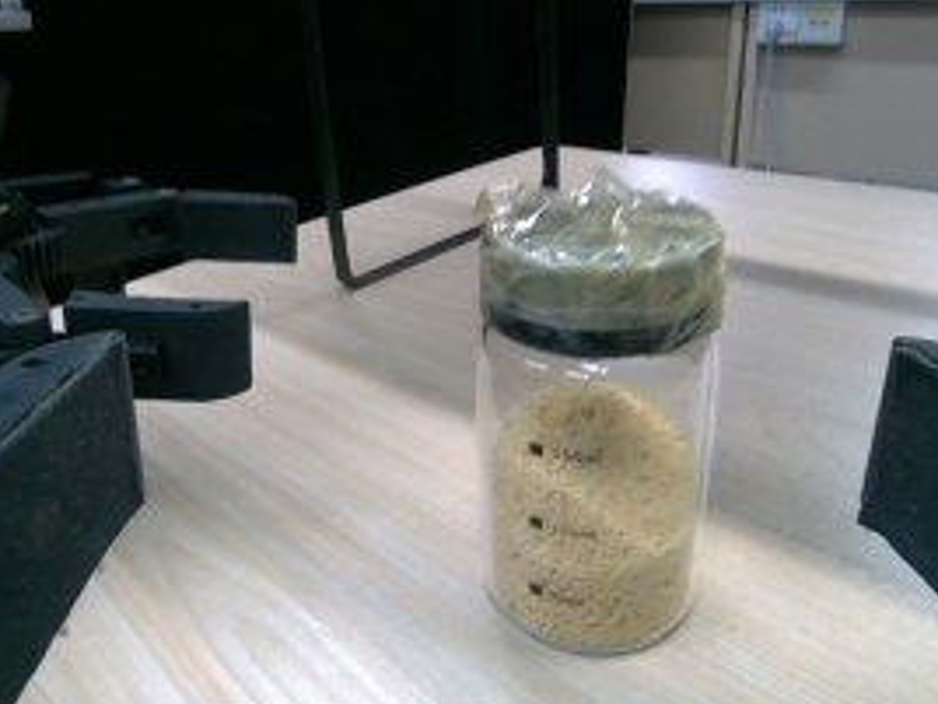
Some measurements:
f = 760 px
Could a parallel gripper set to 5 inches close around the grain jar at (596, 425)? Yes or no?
yes
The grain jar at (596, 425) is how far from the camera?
The grain jar at (596, 425) sits about 16.8 centimetres away.
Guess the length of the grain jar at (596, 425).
About 12.0 centimetres.
